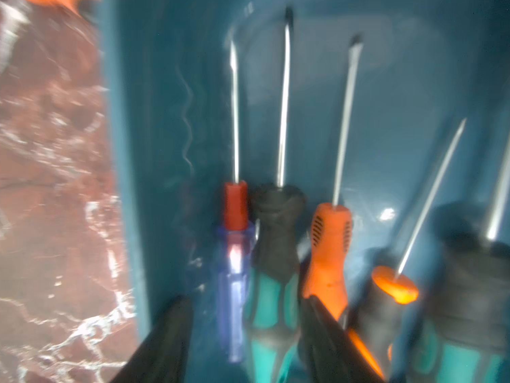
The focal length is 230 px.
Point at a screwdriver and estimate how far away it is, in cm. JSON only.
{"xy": [272, 328], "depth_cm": 10.4}
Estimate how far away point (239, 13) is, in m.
0.103
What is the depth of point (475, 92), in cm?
9.9
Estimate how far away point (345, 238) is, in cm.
11.2
